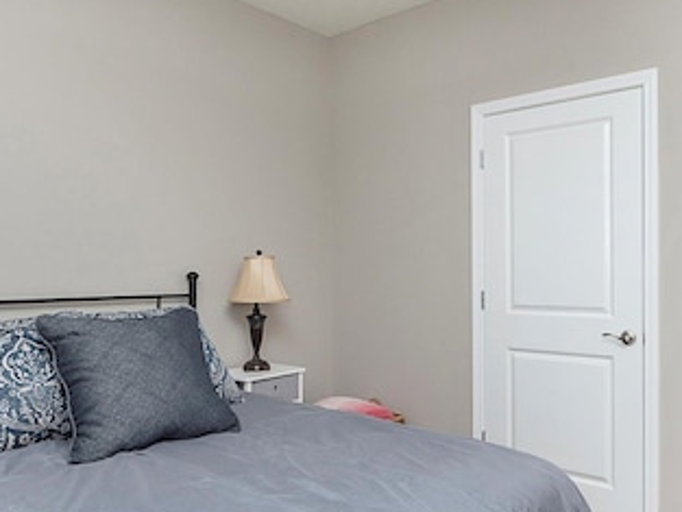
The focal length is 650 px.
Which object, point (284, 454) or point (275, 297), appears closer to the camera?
point (284, 454)

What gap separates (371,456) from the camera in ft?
6.04

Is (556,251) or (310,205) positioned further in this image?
(310,205)

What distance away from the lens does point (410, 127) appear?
12.2ft

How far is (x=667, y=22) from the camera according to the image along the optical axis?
2699mm

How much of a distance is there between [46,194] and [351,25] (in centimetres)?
206

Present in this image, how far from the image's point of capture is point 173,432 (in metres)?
2.07

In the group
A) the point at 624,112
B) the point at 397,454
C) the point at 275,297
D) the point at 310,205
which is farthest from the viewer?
the point at 310,205

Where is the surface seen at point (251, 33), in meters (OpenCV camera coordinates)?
(-0.49, -1.24, 3.71)

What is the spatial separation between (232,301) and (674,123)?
231 cm

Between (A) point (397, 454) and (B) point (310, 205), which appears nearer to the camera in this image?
(A) point (397, 454)

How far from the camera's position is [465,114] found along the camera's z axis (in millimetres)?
3446

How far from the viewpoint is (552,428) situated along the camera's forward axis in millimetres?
3109

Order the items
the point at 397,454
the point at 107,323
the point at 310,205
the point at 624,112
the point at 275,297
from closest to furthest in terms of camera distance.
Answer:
the point at 397,454 < the point at 107,323 < the point at 624,112 < the point at 275,297 < the point at 310,205

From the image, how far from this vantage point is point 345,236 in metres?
4.06

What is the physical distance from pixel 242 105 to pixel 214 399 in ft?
6.35

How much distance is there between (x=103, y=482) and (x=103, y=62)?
6.70ft

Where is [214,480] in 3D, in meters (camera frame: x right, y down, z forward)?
(-0.31, 0.57, 1.69)

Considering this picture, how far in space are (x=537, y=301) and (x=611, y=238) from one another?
0.48 metres

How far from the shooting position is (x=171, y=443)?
206 cm

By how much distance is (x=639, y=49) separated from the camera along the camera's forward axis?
9.15ft

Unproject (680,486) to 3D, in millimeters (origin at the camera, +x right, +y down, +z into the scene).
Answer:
(1443, 978, 2658)

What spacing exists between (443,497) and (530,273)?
6.10 feet
